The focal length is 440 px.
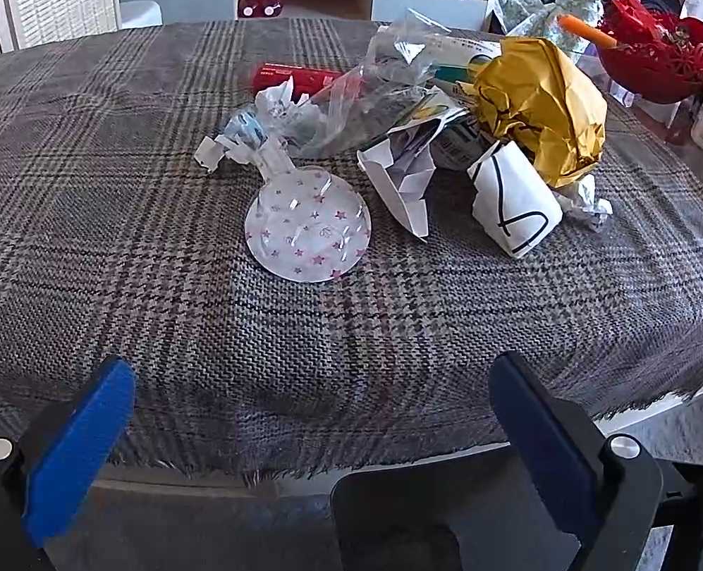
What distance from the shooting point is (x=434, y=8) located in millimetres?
1368

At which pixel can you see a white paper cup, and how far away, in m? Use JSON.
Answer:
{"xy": [515, 204], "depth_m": 0.236}

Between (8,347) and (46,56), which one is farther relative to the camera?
(46,56)

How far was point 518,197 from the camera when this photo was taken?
23.6cm

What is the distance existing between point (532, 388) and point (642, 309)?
200 mm

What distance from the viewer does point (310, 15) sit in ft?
4.911

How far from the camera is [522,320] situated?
0.727 ft

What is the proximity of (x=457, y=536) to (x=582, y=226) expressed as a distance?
24.5cm

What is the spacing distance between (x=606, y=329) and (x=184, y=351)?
22.7cm

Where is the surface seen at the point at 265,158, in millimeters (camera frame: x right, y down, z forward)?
(-52, -77, 253)

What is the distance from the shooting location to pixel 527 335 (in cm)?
21.6

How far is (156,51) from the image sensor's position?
421 millimetres

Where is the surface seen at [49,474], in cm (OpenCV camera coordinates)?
(-5.6, 3.8, 6.2)

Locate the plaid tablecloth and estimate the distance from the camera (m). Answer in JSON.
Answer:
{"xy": [32, 218], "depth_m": 0.231}

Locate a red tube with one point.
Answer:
(297, 76)

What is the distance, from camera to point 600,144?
0.874 feet

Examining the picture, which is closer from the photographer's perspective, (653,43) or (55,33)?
(653,43)

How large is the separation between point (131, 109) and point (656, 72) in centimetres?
65.5

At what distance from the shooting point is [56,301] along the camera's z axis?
195 millimetres

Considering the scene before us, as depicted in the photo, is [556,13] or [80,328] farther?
[556,13]
